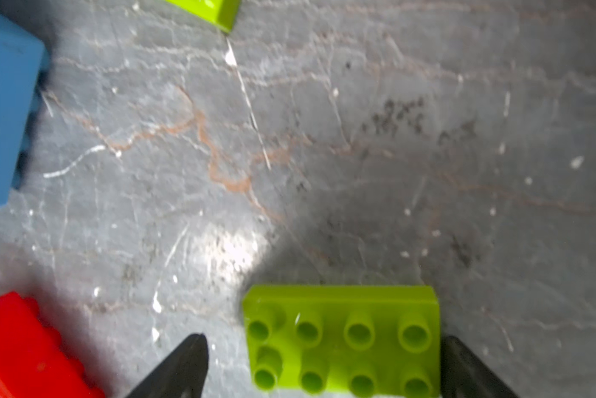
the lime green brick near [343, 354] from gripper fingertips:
1cm
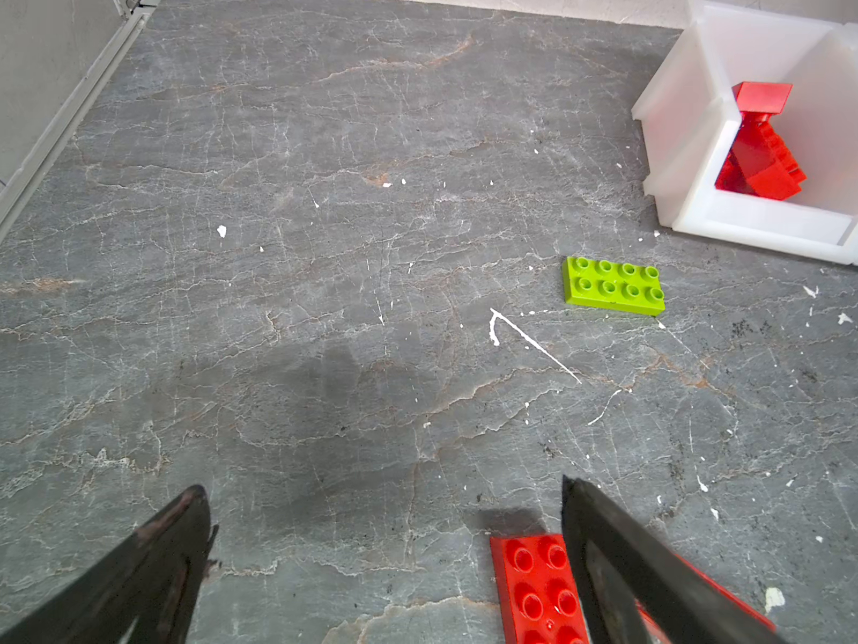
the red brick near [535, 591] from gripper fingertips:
12cm
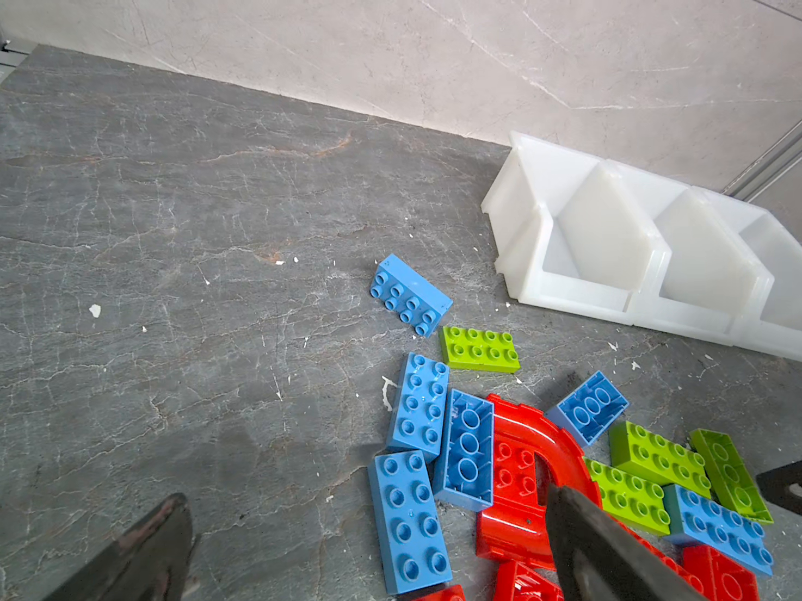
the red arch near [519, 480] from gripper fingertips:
18cm
